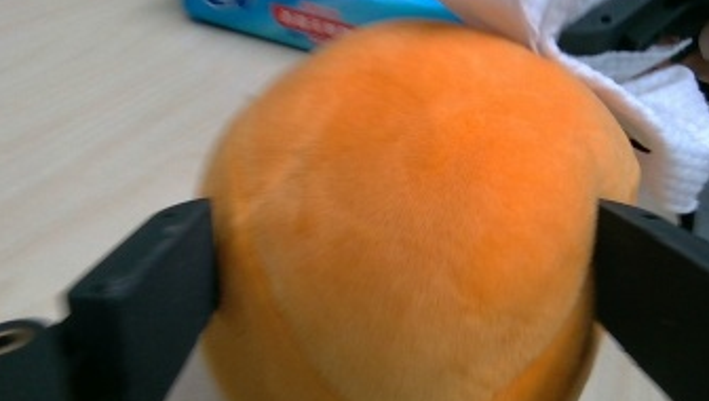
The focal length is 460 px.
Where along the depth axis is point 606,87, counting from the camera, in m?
about 0.122 m
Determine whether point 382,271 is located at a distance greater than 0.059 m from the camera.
yes
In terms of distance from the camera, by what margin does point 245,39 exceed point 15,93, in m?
about 0.084 m
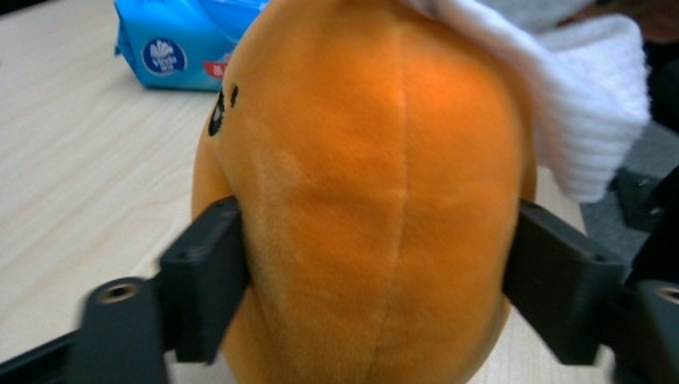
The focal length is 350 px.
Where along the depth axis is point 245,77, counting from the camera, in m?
about 0.079 m
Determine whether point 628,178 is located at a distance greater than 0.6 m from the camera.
yes
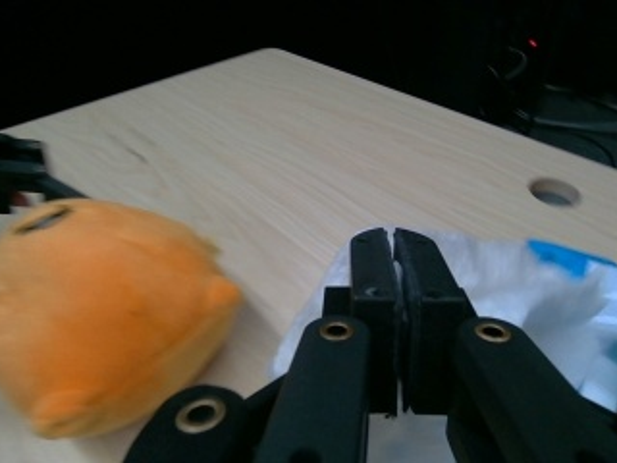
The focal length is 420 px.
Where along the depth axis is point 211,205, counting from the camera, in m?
about 0.410 m
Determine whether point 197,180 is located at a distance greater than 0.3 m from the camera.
yes
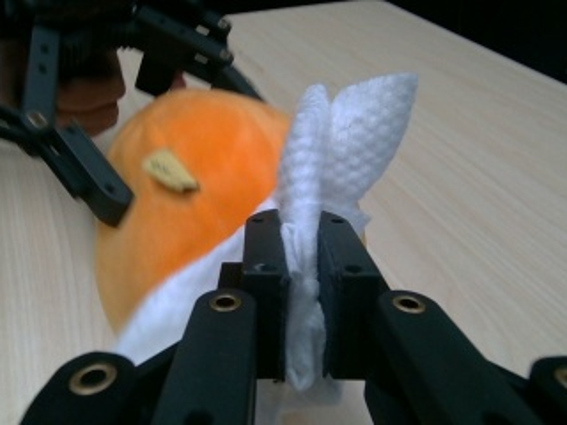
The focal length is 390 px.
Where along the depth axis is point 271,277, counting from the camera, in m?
about 0.072 m
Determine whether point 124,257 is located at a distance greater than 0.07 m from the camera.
yes
